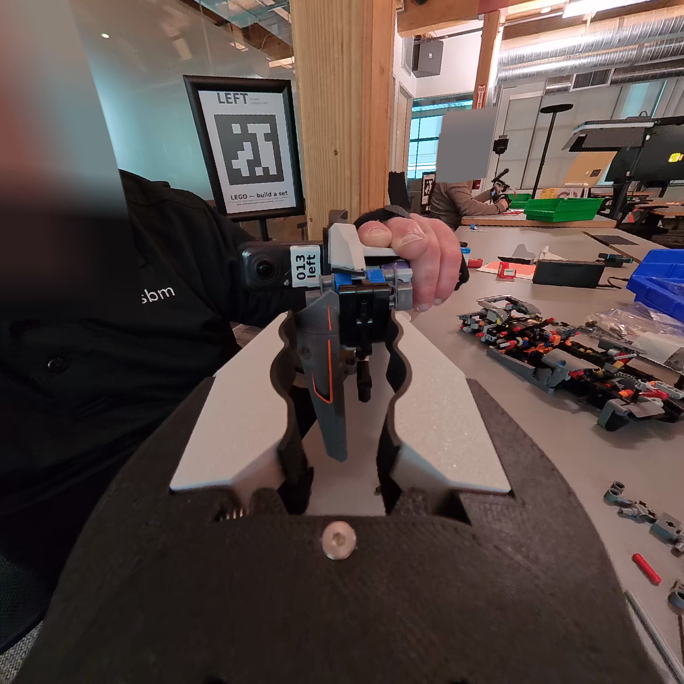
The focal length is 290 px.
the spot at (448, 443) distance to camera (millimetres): 71
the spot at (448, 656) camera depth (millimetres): 38
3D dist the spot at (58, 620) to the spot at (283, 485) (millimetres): 209
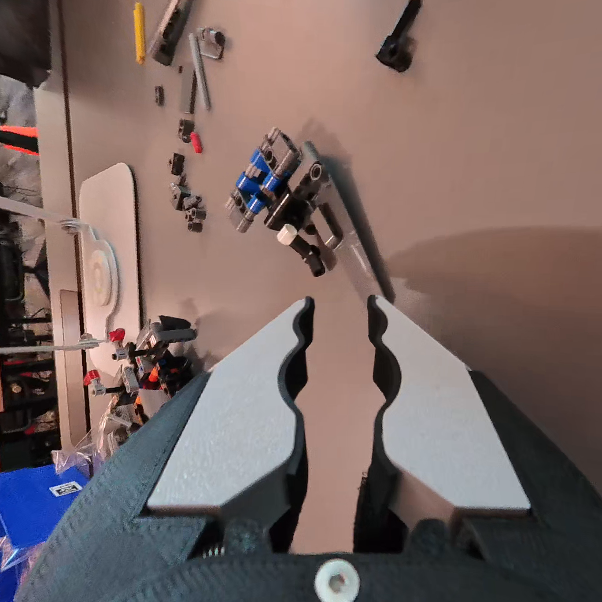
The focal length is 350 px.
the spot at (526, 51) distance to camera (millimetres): 126
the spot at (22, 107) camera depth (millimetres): 4043
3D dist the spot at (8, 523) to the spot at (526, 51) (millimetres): 601
